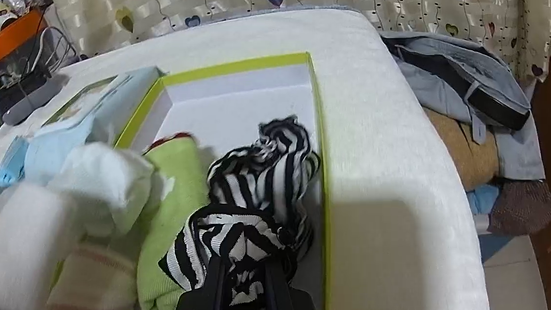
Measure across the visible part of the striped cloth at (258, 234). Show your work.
True size ≈ 5.3 cm
Edge pixels: (197, 211), (305, 253)
Apparent size = √((305 − 197)² + (253 − 211)²) = 116 px
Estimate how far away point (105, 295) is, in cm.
12.9
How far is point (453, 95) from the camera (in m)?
0.41
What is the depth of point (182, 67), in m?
0.37
